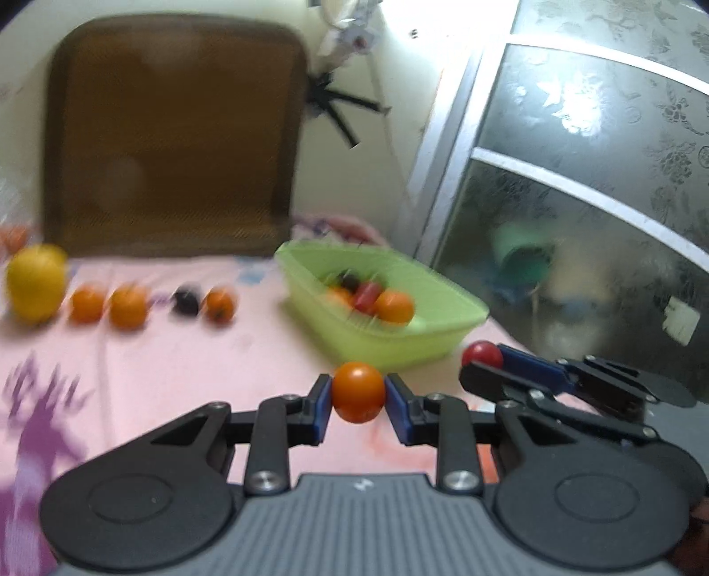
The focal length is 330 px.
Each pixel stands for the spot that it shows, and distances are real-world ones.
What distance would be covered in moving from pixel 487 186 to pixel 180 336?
22.59 inches

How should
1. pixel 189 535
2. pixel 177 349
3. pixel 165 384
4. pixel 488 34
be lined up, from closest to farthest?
pixel 189 535
pixel 165 384
pixel 177 349
pixel 488 34

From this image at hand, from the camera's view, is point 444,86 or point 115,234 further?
point 444,86

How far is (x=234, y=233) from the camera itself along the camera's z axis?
456mm

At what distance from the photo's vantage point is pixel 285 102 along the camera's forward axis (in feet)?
1.42

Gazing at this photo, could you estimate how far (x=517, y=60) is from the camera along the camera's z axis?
1.589 ft

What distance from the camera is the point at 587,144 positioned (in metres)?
0.41

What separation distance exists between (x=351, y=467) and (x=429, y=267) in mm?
569

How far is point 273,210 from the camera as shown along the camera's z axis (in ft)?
1.67

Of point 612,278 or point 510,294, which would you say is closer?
point 612,278

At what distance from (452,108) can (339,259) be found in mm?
436

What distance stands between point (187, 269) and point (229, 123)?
21.9 cm

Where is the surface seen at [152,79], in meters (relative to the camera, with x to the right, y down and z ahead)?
(-0.264, -0.276, 0.308)

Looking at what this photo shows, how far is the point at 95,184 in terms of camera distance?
0.33 meters

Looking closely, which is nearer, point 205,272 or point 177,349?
point 177,349

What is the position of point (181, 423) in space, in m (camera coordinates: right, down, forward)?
(-0.050, 0.038, 0.080)

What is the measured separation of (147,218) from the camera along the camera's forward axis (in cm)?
39.1

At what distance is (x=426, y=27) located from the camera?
0.50m

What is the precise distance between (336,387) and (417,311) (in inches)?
10.30

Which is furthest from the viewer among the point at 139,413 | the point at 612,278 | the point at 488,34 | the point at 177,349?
the point at 488,34

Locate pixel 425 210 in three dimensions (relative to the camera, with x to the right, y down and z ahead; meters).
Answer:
(0.150, -0.165, 0.676)

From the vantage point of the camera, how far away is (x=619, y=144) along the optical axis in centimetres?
36.5

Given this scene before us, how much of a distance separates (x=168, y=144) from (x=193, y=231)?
0.430ft
